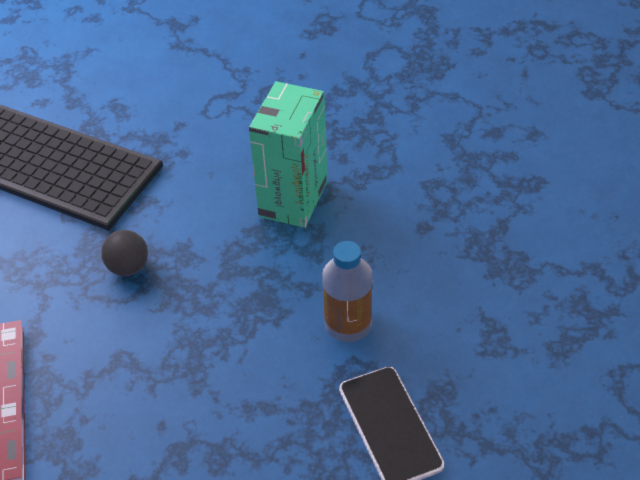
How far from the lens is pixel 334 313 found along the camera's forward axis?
47.16 inches

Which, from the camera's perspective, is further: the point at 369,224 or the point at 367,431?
the point at 369,224

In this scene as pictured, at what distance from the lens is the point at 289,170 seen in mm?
1281

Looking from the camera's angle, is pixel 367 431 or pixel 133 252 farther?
pixel 133 252

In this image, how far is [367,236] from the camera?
1.34 meters

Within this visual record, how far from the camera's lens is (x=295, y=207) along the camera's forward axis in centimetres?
132.8

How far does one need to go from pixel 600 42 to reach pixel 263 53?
1.651 ft

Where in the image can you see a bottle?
[347,294]

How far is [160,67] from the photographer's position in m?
1.57

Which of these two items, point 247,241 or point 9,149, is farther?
point 9,149

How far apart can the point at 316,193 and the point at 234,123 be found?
0.647ft

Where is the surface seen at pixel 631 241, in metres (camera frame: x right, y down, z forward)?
(0.388, 0.002, 1.320)

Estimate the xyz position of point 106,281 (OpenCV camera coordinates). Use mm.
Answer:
(-262, 51, 1303)

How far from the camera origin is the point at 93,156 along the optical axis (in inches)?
56.16

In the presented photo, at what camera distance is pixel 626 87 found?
1512 mm

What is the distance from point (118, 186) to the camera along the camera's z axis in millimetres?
1387

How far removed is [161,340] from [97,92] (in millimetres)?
468

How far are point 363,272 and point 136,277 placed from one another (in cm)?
30.8

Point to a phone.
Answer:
(391, 426)
